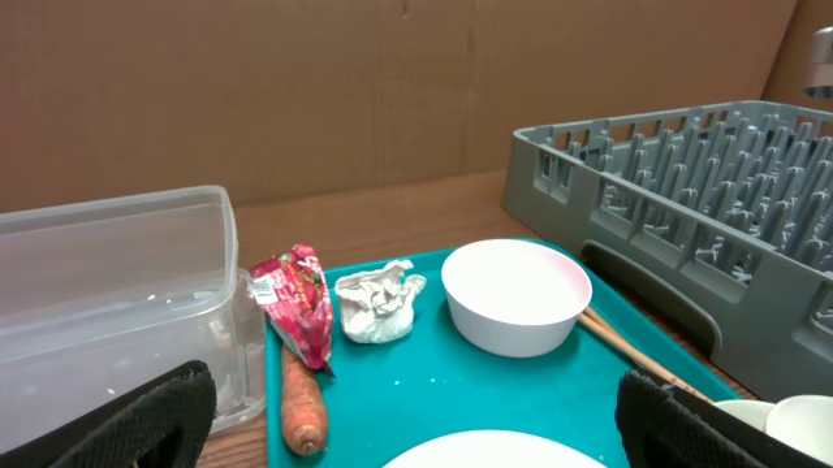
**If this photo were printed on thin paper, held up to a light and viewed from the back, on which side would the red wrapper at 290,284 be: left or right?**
right

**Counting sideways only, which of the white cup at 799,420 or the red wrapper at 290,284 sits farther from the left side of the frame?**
the white cup

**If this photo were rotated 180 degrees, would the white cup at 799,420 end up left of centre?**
yes

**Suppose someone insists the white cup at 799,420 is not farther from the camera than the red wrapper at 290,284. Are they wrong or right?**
right

